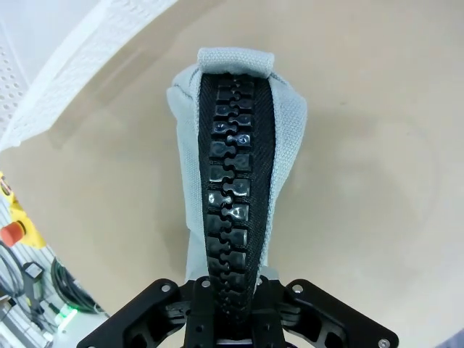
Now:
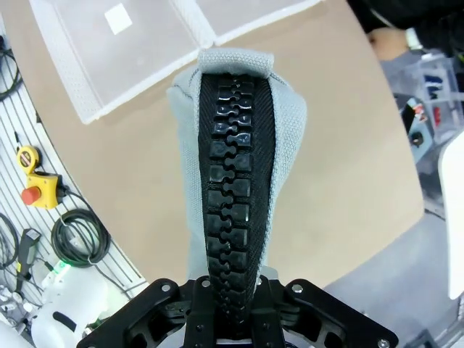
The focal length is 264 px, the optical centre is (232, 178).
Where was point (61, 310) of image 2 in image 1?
out of view
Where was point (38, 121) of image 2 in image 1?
hidden
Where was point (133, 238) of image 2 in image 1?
hidden
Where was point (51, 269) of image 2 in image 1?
[57, 312]
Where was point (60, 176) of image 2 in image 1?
hidden
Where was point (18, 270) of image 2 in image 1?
[29, 304]
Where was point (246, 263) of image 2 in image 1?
on the gripper
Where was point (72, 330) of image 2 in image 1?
out of view
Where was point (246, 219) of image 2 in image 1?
moved
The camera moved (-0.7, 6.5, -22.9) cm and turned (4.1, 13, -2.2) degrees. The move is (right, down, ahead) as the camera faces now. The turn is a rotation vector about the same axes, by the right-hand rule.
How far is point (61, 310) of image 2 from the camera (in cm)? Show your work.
In image 1: out of view, so can't triangulate
Estimated depth ≈ 41.9 cm
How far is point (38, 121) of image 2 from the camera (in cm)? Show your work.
In image 1: hidden, so can't triangulate
Estimated depth ≈ 49.8 cm
